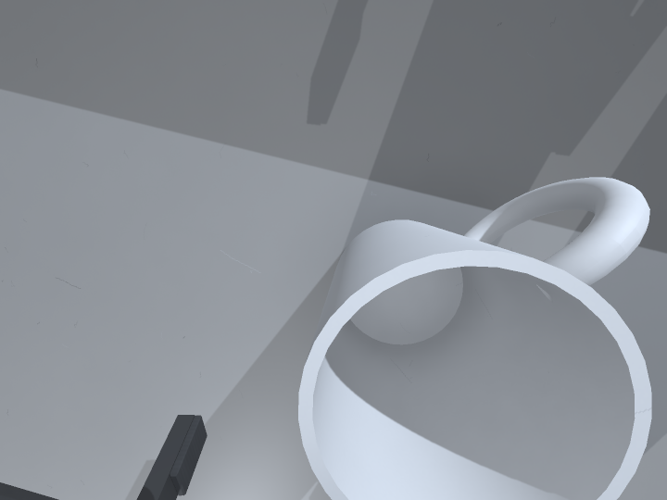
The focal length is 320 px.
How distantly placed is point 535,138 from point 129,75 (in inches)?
7.95

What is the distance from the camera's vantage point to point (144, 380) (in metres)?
0.185

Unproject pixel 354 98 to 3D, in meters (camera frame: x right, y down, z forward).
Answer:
(0.010, -0.073, 0.153)

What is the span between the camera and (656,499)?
0.564 ft

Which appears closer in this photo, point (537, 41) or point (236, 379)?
point (537, 41)

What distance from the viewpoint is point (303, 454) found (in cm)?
18.4

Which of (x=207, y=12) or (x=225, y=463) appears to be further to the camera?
(x=225, y=463)

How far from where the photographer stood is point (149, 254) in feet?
0.567

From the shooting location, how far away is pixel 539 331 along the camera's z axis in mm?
91

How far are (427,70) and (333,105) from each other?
4.6 centimetres

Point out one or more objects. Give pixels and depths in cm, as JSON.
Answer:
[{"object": "mug", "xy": [480, 360], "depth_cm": 12.2}]

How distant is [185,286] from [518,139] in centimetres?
18.5

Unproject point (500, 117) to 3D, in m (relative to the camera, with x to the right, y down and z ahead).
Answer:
(0.079, -0.063, 0.149)

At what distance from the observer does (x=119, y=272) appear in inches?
6.92

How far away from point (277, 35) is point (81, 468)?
10.87 inches

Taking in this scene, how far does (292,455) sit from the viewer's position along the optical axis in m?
0.185

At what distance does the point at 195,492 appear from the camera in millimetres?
193

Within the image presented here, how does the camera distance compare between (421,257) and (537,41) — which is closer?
(421,257)
